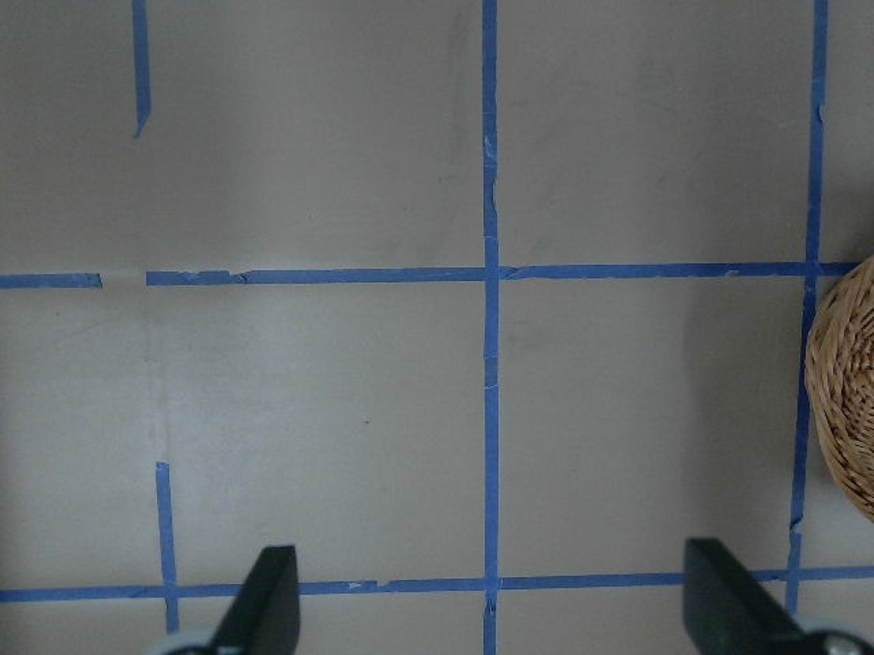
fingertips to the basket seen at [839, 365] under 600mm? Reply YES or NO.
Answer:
YES
